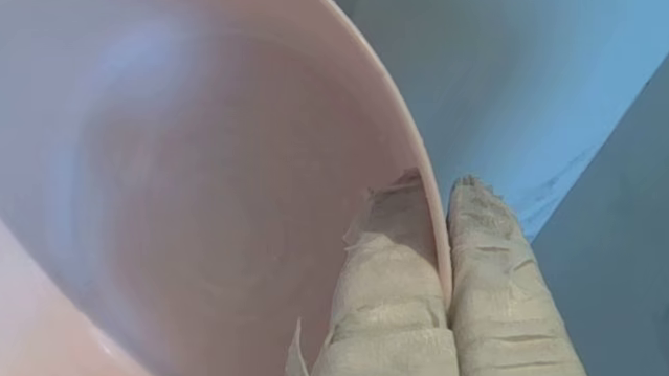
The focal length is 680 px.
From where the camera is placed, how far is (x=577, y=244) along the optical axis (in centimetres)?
53.6

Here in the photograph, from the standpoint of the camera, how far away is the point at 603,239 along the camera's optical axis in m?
0.51

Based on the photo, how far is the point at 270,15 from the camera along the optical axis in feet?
0.43

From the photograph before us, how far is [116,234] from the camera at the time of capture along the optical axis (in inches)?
6.48

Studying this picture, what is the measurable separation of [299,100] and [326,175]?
0.02 metres

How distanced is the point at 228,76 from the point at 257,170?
0.02 metres

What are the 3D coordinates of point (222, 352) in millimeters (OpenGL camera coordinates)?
(-27, -40, -162)

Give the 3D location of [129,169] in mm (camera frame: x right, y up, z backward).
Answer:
(-48, 4, -162)

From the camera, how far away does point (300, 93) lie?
0.474 ft

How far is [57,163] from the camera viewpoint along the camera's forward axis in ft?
0.52

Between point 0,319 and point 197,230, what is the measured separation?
4.7 cm

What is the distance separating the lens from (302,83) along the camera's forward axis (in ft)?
0.47

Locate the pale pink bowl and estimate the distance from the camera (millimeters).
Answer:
(114, 238), 165 millimeters

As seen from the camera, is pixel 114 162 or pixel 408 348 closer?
pixel 408 348

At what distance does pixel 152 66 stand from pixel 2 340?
0.07 metres

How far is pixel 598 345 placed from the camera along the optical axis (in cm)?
49.2

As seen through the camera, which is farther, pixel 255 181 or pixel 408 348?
pixel 255 181
